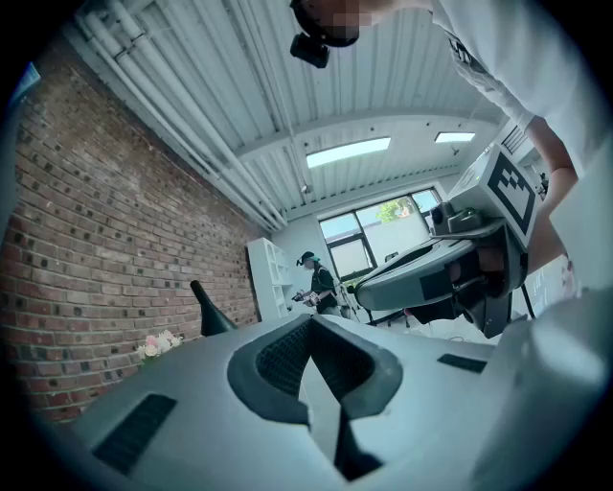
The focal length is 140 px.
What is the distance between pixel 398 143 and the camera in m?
2.178

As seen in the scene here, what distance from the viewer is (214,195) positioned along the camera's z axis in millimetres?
1757

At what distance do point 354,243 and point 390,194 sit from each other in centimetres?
151.0

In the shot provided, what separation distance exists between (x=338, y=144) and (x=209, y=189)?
204.5 centimetres

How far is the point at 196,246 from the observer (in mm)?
1159

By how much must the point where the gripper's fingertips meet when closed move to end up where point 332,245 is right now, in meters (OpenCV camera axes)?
(0.593, -0.019, 3.357)

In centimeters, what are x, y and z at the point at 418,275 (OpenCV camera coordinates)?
(8.0, 2.4, 8.9)

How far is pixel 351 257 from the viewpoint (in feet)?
10.931

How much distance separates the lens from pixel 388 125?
1.785 metres

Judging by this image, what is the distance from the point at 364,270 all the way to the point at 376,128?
9.360ft

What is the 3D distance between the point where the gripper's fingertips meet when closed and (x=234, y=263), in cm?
185.0

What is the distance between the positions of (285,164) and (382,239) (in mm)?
2676

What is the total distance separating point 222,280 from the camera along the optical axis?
1.350m

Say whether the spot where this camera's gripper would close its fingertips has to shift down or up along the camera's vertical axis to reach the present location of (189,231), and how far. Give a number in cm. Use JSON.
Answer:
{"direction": "up", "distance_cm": 16.5}

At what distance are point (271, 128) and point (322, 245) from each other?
2.394m

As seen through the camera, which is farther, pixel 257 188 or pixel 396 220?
pixel 396 220

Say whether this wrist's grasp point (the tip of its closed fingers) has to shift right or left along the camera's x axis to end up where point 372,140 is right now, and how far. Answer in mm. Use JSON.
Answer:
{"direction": "right", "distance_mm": 862}

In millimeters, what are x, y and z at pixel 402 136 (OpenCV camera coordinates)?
(1755, -1987, 2026)

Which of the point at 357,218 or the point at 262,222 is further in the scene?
the point at 357,218

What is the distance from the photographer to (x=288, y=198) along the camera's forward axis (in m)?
2.999

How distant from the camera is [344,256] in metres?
3.365

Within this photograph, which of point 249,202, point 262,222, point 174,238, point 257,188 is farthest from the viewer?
point 262,222

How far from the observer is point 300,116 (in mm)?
1444

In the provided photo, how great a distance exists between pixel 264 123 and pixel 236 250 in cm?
167.8

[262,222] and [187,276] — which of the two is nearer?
[187,276]

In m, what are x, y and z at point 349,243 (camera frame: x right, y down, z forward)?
(0.998, -0.012, 3.434)

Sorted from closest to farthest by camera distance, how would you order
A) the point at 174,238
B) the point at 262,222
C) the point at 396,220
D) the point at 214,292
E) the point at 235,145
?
the point at 174,238 < the point at 214,292 < the point at 235,145 < the point at 262,222 < the point at 396,220
